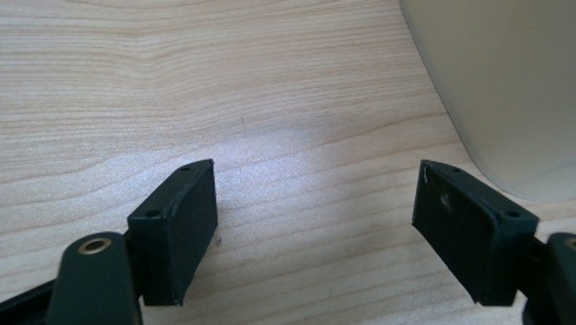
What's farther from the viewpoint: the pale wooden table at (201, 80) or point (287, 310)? pale wooden table at (201, 80)
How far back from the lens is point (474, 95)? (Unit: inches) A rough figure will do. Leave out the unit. 5
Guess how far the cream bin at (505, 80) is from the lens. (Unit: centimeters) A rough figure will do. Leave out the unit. 11
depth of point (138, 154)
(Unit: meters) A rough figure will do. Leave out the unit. 0.11
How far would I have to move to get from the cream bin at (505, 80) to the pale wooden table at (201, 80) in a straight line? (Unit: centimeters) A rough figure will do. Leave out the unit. 12
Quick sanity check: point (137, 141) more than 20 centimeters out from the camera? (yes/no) No.
